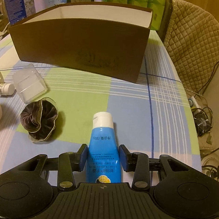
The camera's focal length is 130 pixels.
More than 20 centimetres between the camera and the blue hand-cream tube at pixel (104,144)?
no
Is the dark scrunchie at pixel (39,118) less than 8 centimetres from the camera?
no
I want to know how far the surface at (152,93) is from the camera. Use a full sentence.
As far as I can tell, the surface at (152,93) is 23.6 centimetres from the camera.
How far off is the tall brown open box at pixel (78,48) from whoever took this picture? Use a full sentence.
The tall brown open box at pixel (78,48) appears at a camera distance of 22.0 centimetres.
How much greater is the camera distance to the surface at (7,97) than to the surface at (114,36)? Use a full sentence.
Behind the surface at (114,36), at a greater camera distance, sits the surface at (7,97), by 3.4 centimetres.
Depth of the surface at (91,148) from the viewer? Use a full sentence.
The image puts the surface at (91,148) at a depth of 13.2 centimetres.
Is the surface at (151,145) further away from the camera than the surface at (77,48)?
no
